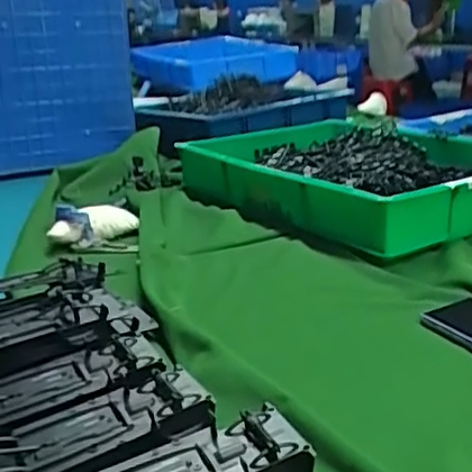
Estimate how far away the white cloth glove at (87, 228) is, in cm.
92.1
